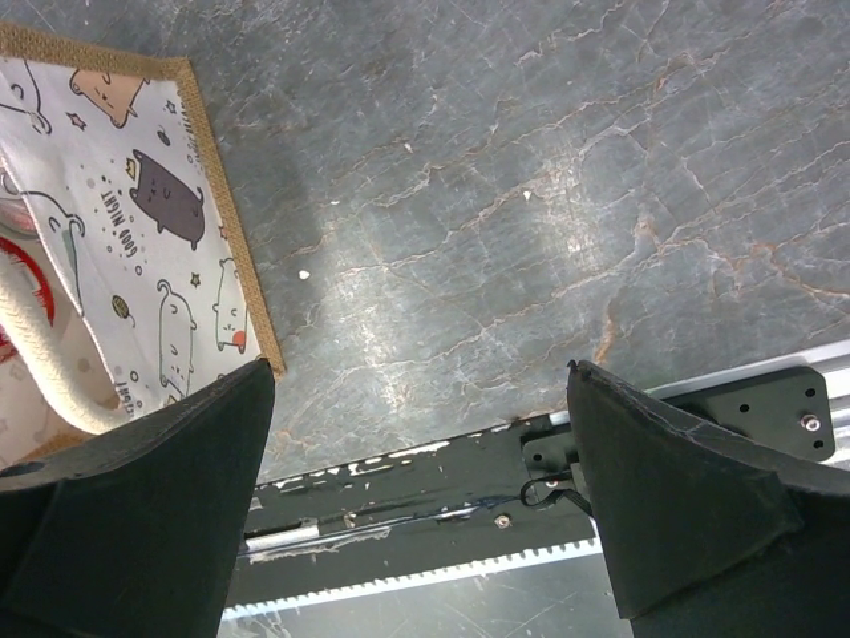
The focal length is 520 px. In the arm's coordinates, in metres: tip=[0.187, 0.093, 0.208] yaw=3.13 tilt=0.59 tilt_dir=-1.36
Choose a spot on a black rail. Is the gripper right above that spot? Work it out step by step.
Black rail: pixel (399, 512)
Spot straight below the gripper: (466, 252)
Error right in the picture ≈ -0.050 m
Error up in the picture ≈ -0.212 m
Picture right, in the arm's axes = (cos(yaw), sin(yaw)) = (cos(3.13), sin(3.13)) = (-1.000, 0.012)
Picture up, in the arm's axes = (-sin(yaw), cos(yaw)) = (-0.012, -1.000)
Move = error right * picture right + error up * picture up = -0.050 * (-1.000, 0.012) + (-0.212) * (-0.012, -1.000) = (0.053, 0.211) m
New position = tip + move = (0.187, 0.093) + (0.053, 0.211) = (0.240, 0.304) m
Length of the move = sqrt(0.053^2 + 0.211^2) = 0.218 m
Lined up (within 0.02 m)? 0.218 >= 0.02, so no
